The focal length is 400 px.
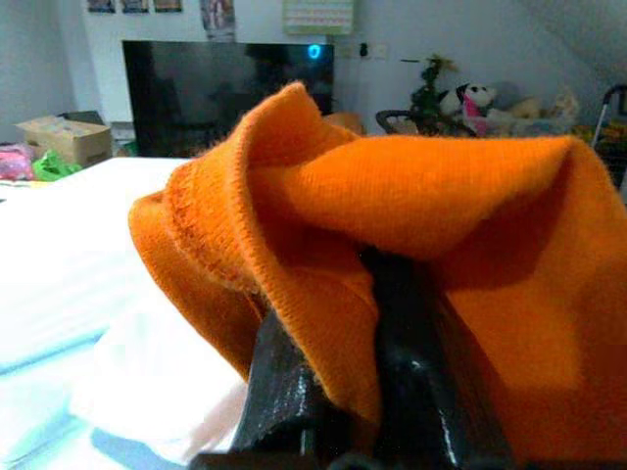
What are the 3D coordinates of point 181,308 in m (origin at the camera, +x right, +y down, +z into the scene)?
(-0.028, 0.017, 0.084)

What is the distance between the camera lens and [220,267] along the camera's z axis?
0.06 m

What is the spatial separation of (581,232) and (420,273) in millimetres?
28

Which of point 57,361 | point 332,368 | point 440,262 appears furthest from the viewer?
point 57,361

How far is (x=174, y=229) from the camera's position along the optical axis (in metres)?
0.07

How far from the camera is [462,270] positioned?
0.258 ft

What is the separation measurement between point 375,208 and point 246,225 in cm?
2.0

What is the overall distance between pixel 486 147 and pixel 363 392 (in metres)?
0.04

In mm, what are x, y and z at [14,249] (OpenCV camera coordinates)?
(-299, 19, 399)

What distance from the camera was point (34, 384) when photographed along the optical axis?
0.23 metres

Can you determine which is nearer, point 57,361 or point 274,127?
point 274,127

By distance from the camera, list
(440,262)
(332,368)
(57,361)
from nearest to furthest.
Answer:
(332,368) < (440,262) < (57,361)

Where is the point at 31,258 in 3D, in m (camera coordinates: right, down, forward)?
(-0.268, 0.027, 0.380)

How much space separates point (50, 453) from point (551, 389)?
0.722ft

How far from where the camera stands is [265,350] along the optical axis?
63 mm

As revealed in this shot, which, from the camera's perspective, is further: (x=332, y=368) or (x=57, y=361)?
(x=57, y=361)

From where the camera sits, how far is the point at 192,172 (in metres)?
0.07

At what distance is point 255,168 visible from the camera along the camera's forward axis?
0.07 metres

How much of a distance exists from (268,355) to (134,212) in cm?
4.3

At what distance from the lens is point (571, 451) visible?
2.82 inches

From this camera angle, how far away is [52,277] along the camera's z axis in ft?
1.15

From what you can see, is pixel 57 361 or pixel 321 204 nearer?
pixel 321 204

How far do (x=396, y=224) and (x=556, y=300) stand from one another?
0.123 feet
